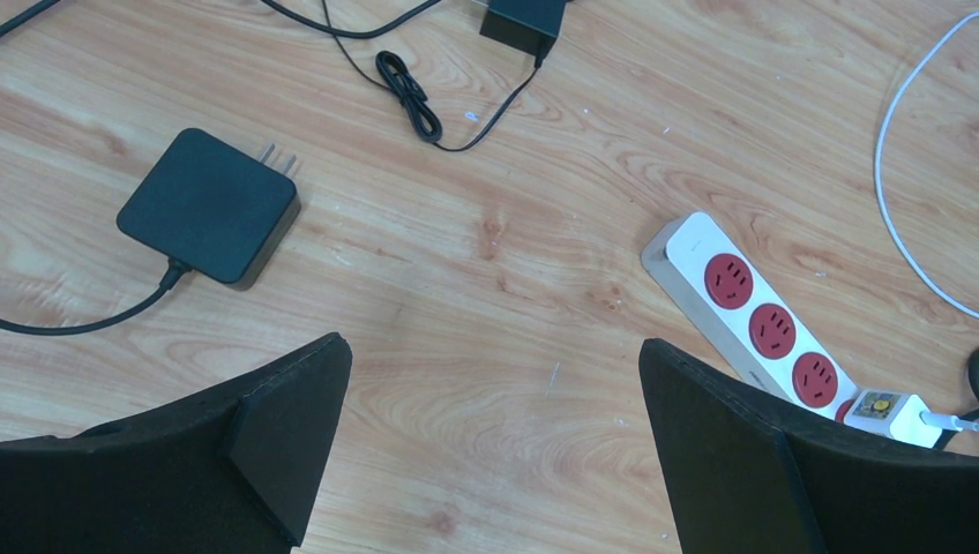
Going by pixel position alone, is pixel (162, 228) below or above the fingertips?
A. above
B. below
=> A
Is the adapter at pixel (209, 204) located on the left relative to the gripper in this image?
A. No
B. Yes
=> B
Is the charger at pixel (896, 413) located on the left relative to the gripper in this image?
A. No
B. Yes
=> A
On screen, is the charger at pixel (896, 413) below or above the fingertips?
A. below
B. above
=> A
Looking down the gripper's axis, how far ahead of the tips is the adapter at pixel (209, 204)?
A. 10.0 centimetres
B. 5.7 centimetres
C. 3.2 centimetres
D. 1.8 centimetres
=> A
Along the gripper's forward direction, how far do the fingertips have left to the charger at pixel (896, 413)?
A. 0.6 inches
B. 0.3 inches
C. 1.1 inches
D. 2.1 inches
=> D
